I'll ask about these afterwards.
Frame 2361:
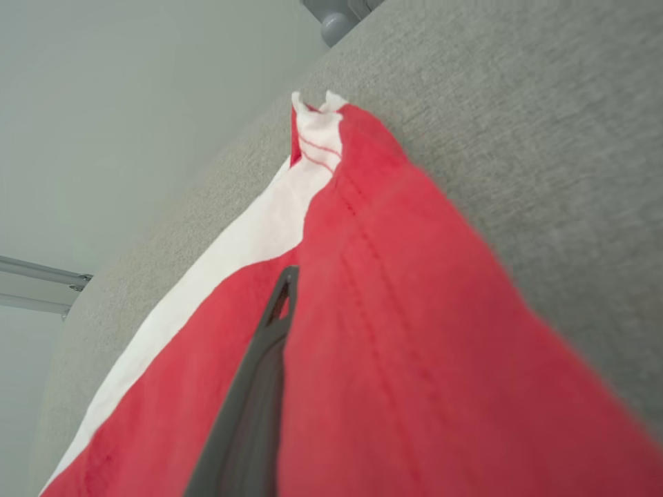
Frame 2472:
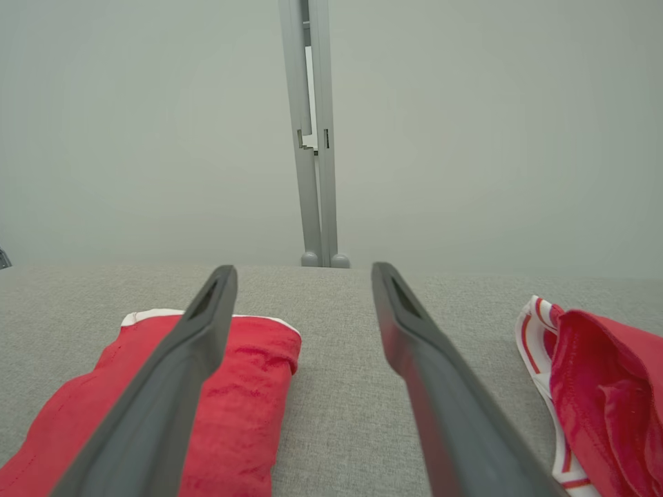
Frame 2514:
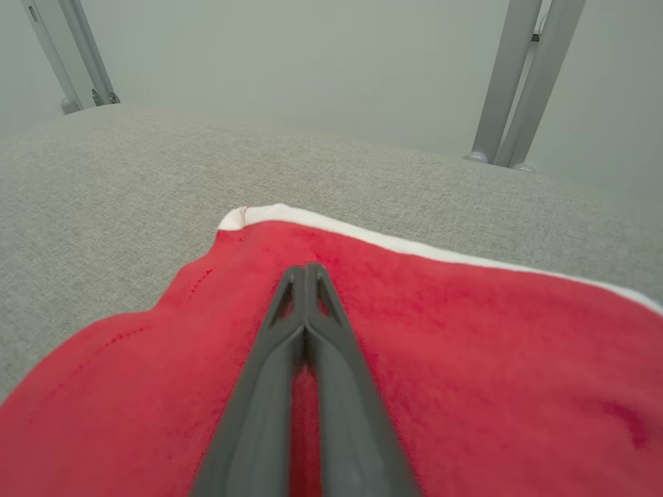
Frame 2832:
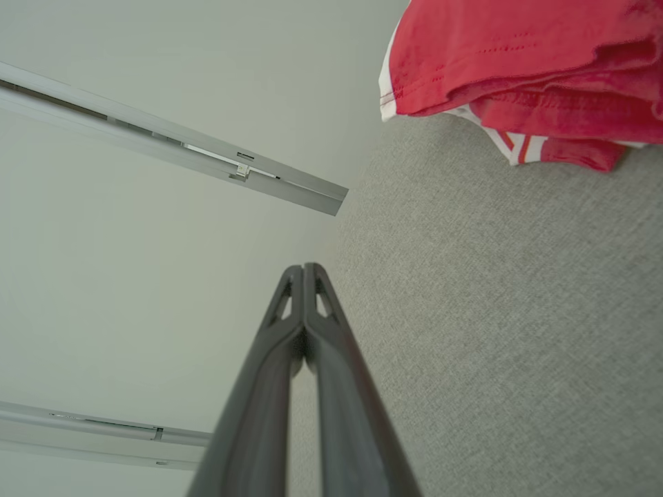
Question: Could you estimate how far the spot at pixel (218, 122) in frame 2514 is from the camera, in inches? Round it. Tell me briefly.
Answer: Approximately 14 in.

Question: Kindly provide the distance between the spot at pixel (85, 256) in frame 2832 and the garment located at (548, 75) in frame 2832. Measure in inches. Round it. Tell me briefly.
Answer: Just about 36 in.

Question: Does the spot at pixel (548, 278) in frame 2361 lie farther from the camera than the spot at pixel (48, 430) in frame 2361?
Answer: No.

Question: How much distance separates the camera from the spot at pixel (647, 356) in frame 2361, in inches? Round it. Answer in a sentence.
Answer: The spot at pixel (647, 356) in frame 2361 sits about 3 in away.

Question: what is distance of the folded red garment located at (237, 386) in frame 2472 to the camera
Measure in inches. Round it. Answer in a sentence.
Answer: I'd estimate 8 in.

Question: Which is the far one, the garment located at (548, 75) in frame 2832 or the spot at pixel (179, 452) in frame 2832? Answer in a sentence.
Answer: I think the spot at pixel (179, 452) in frame 2832.

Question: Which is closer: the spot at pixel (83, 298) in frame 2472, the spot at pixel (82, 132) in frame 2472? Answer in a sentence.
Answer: It's the spot at pixel (83, 298) in frame 2472.

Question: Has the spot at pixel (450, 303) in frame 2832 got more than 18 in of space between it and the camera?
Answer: No.

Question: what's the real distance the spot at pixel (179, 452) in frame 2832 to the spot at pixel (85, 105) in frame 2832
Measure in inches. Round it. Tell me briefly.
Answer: About 46 in, straight-line.

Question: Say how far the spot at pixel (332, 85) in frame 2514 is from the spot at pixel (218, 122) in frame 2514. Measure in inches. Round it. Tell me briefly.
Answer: About 13 in apart.

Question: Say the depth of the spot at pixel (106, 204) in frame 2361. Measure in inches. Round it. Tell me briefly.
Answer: Somewhere near 28 in.

